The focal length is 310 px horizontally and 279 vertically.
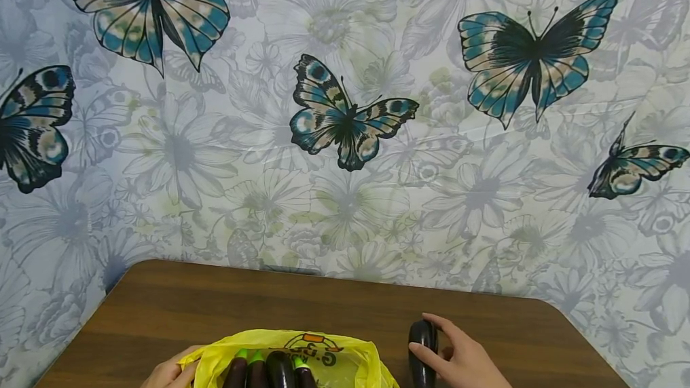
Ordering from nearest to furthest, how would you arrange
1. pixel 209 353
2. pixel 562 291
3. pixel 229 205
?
1. pixel 209 353
2. pixel 229 205
3. pixel 562 291

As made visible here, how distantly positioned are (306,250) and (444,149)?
386mm

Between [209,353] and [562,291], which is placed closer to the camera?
[209,353]

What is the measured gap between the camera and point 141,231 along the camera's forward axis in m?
0.632

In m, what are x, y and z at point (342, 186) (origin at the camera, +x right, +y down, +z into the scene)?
(-0.006, -0.017, 0.625)

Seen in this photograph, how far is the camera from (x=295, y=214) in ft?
2.235

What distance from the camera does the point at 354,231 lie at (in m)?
0.700

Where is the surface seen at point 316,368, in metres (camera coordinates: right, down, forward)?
(-0.048, 0.324, 0.519)

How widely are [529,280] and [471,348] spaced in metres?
0.467

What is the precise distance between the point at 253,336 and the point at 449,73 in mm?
569

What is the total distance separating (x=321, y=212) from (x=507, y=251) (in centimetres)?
44.4

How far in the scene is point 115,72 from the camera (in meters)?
0.477

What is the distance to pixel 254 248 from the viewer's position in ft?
2.242

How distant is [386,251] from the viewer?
722 mm

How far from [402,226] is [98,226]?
0.594 metres

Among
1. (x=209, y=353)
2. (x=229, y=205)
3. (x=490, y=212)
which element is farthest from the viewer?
(x=490, y=212)

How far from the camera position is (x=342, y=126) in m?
0.579

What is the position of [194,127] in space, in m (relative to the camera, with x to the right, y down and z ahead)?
(-0.263, -0.130, 0.528)

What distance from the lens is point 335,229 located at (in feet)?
2.234

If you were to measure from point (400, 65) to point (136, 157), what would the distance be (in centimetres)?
51.1

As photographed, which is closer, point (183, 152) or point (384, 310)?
point (183, 152)

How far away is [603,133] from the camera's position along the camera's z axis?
2.043ft

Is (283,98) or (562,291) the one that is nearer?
(283,98)
